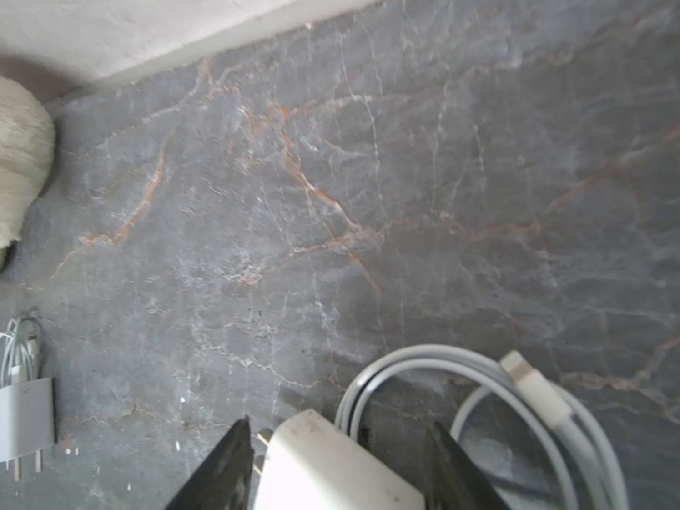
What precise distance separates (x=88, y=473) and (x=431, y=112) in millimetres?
308

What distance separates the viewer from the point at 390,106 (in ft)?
0.421

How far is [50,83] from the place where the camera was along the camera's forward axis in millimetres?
302

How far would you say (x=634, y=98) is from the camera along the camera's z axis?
0.298 feet

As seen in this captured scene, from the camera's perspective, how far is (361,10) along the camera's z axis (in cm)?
14.1

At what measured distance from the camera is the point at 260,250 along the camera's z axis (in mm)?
155

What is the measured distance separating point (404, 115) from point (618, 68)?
6.6 cm

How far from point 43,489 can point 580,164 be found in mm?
411

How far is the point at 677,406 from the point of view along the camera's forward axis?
8.1cm

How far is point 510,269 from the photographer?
102 mm

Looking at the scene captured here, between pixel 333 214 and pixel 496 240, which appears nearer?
pixel 496 240

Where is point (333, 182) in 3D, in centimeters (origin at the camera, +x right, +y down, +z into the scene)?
(-0.3, -3.0, 13.8)

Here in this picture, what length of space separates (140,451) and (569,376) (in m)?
0.231

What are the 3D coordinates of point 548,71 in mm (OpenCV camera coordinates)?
(69, -57, 102)

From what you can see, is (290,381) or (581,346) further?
(290,381)

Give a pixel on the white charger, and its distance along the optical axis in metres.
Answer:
(335, 478), 0.094 metres

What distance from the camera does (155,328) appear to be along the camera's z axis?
192 millimetres

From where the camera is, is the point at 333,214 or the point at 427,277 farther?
the point at 333,214
